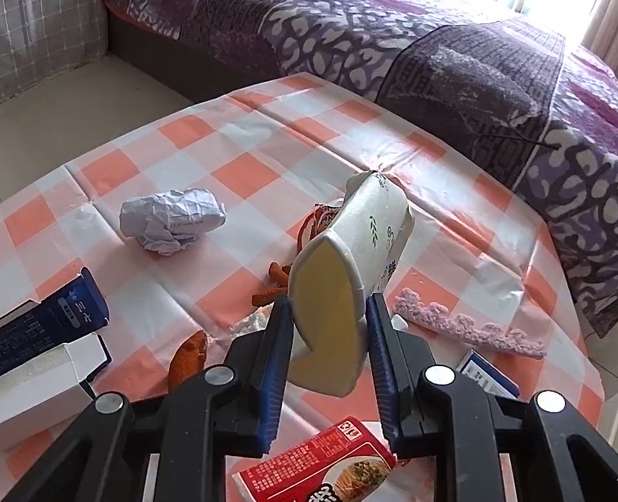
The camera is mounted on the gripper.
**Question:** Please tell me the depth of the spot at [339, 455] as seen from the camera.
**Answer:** 19.0 cm

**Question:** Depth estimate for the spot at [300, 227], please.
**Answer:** 35.8 cm

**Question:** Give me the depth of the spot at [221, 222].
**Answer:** 31.6 cm

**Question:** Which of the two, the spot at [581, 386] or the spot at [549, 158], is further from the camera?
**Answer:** the spot at [549, 158]

